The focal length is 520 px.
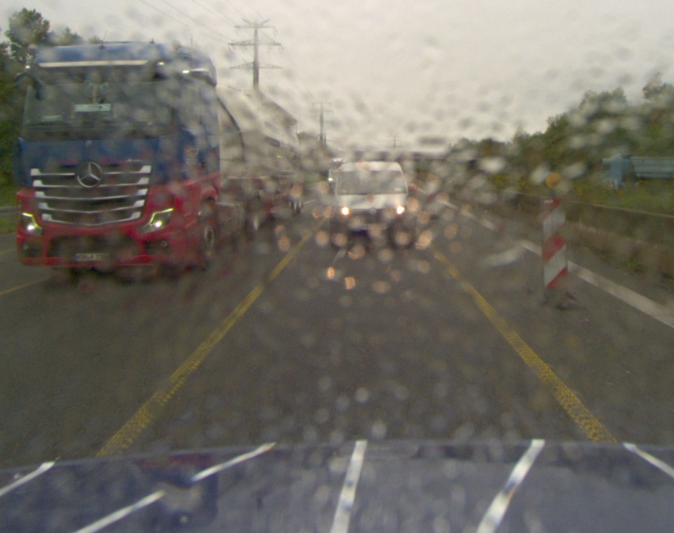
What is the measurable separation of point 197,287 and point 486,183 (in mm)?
17861

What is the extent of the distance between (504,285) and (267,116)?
10204 millimetres

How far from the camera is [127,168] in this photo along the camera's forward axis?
735cm

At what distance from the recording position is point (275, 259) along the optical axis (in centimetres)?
1040

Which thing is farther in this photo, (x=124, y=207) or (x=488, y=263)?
(x=488, y=263)

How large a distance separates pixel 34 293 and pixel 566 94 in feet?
25.9

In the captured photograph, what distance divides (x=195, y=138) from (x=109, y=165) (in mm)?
1354

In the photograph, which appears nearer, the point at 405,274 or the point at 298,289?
the point at 298,289

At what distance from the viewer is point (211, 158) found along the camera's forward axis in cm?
883

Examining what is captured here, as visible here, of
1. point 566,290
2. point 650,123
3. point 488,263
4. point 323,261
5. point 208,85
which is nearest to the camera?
point 566,290

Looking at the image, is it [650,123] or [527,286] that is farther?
[650,123]

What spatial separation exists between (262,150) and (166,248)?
6.55 m

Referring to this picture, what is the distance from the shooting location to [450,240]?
1215cm

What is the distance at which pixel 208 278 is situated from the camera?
8.83 m

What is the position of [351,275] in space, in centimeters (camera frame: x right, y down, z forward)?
(25, 10, 863)

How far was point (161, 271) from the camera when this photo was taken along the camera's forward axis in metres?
7.65

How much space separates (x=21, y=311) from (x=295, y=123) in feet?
46.4

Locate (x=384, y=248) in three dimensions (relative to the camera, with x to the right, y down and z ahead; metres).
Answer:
(1.07, -0.44, 11.56)

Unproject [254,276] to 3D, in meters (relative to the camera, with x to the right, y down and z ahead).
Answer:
(-1.34, 0.12, 8.82)

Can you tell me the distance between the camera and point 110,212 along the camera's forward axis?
7.54m

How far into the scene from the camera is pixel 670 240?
268 inches

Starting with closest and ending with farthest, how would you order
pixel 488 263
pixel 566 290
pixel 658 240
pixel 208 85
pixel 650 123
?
pixel 566 290, pixel 658 240, pixel 208 85, pixel 488 263, pixel 650 123

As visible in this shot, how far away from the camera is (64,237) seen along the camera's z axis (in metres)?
7.60
